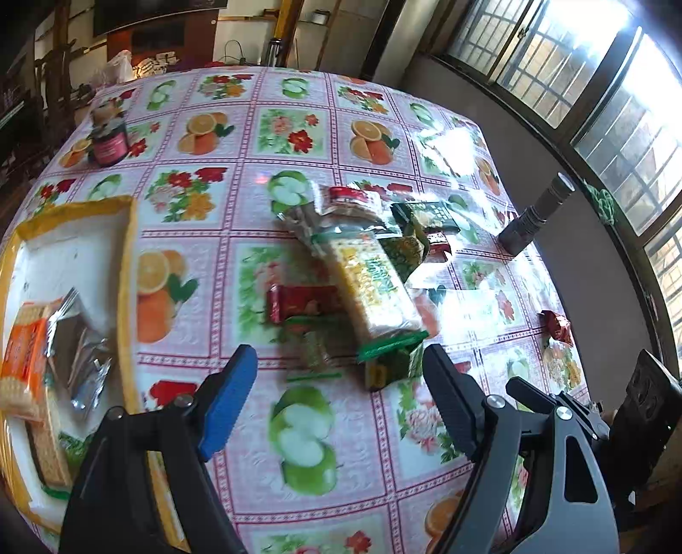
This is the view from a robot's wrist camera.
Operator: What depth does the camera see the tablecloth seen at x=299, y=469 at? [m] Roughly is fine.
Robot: 0.15m.
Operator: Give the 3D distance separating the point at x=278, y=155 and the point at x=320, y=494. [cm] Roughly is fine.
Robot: 36cm.
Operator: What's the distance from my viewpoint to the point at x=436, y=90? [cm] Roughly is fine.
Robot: 135cm.
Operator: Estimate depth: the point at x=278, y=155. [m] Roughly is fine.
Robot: 0.30m.
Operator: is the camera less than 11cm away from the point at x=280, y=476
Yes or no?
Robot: No.
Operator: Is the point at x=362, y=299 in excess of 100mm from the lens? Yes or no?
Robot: Yes.
